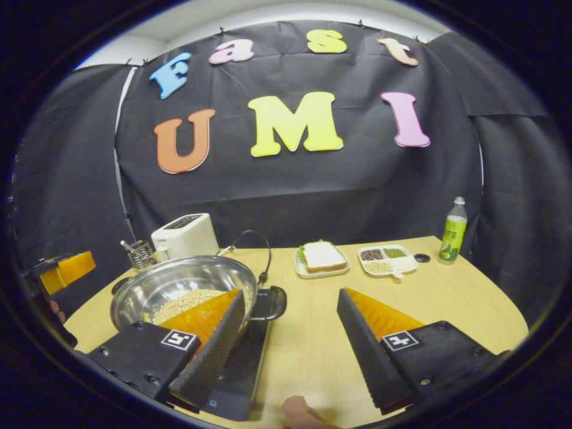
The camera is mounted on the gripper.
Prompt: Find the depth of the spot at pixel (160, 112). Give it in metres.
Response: 0.638 metres.

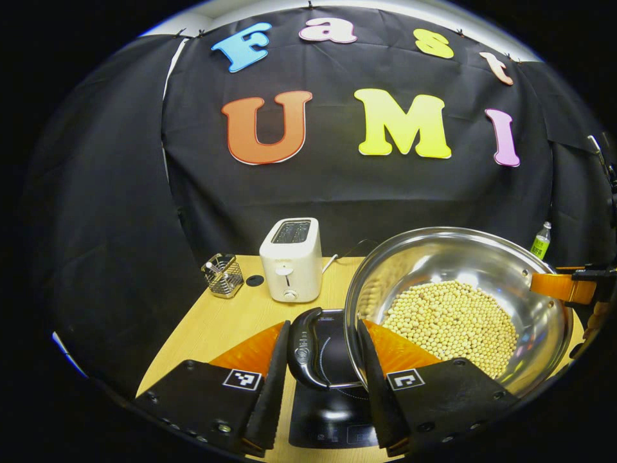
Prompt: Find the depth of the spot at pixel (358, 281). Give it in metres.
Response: 0.166 metres.

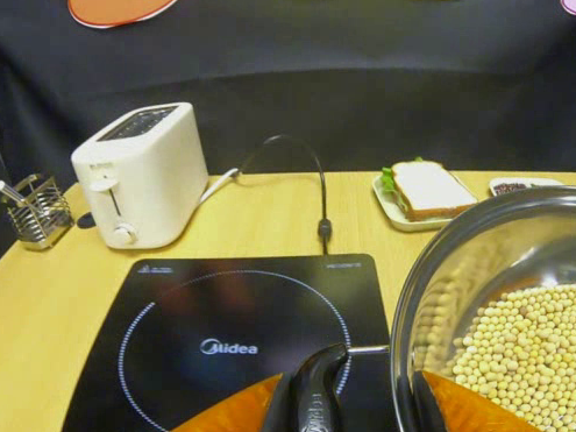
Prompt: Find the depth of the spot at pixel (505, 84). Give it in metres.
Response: 0.608 metres.

